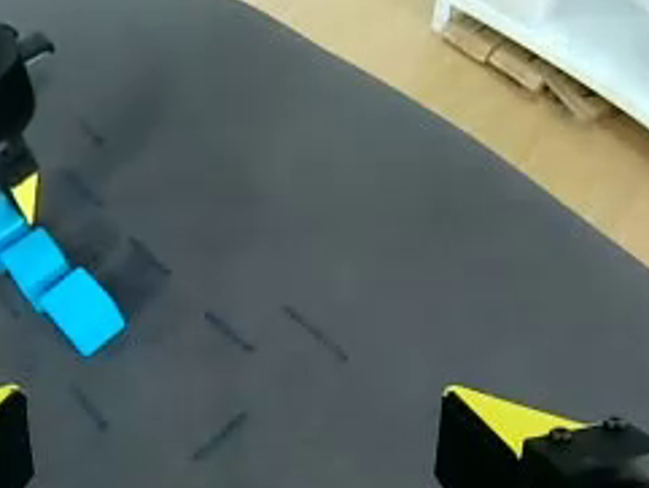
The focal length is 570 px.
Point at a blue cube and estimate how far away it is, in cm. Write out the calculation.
Location: (79, 303)
Opposite edges: (60, 284), (109, 341)
Apparent size = sqrt((109 - 60)^2 + (341 - 284)^2) = 75 px
Actual size ≈ 4.0 cm
Depth = focal length * actual size / apparent size = 570 * 4.0 / 75 = 30.4 cm
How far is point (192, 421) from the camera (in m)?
0.27
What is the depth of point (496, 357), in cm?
28.2
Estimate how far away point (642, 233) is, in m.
1.12
